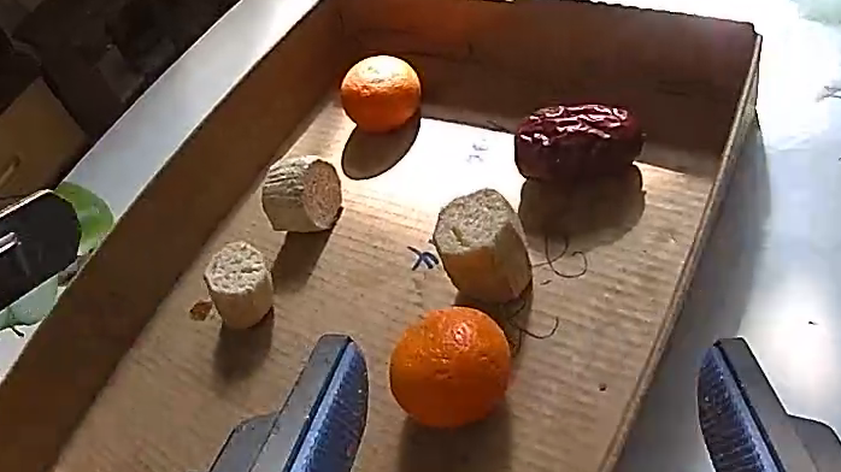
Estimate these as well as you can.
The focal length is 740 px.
Sorting the tangerine at pixel column 456, row 357 and the red date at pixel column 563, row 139 by pixel row counted from the top, smallest first, which ends up first in the list: the red date or the tangerine at pixel column 456, row 357?
Answer: the red date
A scanner reads this picture one horizontal line at a time, beginning with the bottom line. Which of the red date or the tangerine at pixel column 456, row 357 does it reach first?
Answer: the tangerine
In an upside-down mirrored copy of this picture, flipped only top to bottom, which half holds the red date: right or left?
Answer: right
